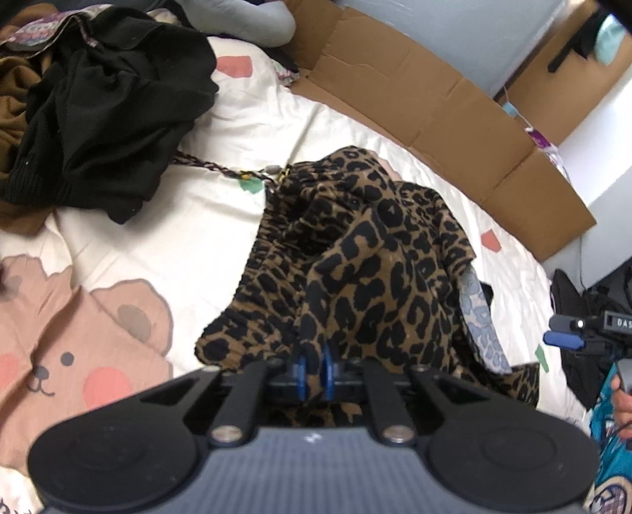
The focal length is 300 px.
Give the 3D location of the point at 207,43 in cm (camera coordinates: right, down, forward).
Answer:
(-11.7, -25.8, 22.6)

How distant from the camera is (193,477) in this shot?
0.042 meters

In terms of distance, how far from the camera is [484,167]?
0.527m

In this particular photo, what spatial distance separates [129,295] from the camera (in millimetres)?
182

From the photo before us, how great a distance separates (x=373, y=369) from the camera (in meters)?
0.096

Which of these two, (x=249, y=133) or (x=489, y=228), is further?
(x=489, y=228)

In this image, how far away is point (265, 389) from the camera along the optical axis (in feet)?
0.287

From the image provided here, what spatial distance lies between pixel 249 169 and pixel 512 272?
505 millimetres

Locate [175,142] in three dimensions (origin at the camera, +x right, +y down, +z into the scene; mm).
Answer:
(-119, -115, 209)

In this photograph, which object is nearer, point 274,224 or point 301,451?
point 301,451

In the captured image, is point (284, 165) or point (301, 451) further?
point (284, 165)

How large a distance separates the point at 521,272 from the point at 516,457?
605 mm

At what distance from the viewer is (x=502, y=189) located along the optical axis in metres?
0.530

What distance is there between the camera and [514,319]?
1.302 ft

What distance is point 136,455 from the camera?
44 mm

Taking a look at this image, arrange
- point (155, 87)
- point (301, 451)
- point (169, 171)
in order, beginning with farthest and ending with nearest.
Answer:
point (169, 171) → point (155, 87) → point (301, 451)

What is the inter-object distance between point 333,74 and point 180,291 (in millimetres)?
596

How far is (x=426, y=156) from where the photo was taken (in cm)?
58.1

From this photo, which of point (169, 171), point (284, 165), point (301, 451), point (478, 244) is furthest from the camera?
point (478, 244)

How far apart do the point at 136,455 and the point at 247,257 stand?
0.207 metres

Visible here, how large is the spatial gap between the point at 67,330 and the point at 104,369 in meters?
0.040

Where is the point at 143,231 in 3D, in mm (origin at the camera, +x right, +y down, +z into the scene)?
(-142, -38, 210)

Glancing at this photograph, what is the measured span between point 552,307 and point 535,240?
177 mm
